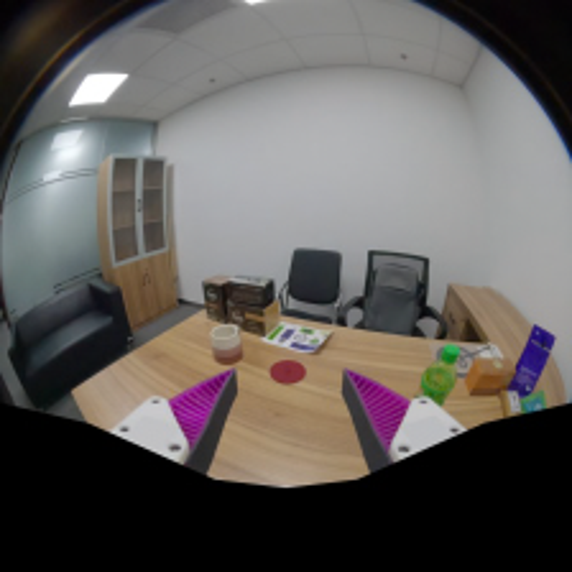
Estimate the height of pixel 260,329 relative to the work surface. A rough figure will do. 26 millimeters.
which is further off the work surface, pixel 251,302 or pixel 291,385 Pixel 251,302.
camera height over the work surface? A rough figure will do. 369 millimeters.
